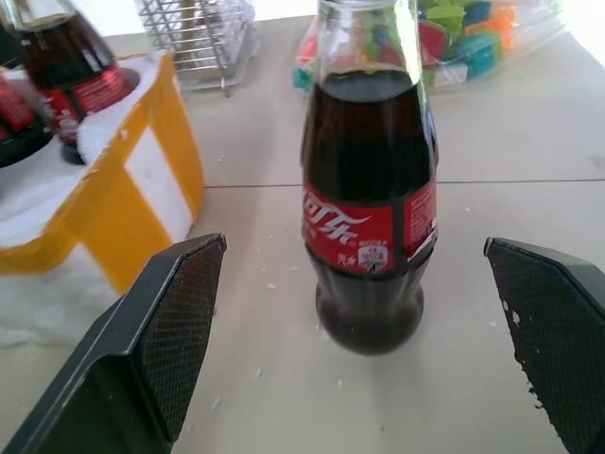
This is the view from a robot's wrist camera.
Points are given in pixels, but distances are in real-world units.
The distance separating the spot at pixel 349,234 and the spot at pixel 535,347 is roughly 0.073 meters.
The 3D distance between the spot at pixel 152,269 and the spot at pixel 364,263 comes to 0.092 meters.
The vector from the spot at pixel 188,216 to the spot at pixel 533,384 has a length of 0.235 meters.
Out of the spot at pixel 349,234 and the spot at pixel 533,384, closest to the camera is the spot at pixel 533,384.
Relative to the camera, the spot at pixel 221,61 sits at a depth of 0.436 meters.
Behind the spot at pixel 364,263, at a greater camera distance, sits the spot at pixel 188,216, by 0.123 meters.
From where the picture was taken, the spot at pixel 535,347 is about 0.079 meters away.
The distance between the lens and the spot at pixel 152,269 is 0.075 meters.
